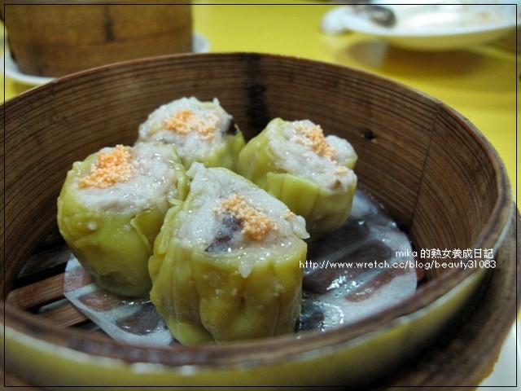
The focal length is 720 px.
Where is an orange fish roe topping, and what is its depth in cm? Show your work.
Pixel: (247, 217)
Endpoints: (223, 199), (270, 231)
Span in pixels = √((270 − 223)² + (231 − 199)²) = 57 px
Real span ≈ 1.4 cm
Depth = focal length × real span / span in pixels = 720 × 1.4 / 57 = 17.7 cm
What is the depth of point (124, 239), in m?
0.19
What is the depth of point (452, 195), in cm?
19.1
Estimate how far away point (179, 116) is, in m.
0.21
